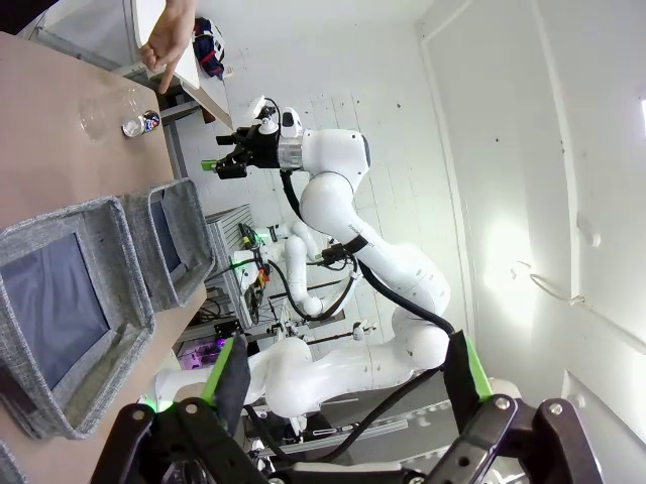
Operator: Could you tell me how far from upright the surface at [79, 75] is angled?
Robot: 90 degrees.
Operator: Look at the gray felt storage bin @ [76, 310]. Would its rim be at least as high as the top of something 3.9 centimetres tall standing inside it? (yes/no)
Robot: Yes.
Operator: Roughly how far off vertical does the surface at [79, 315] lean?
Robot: 87 degrees.
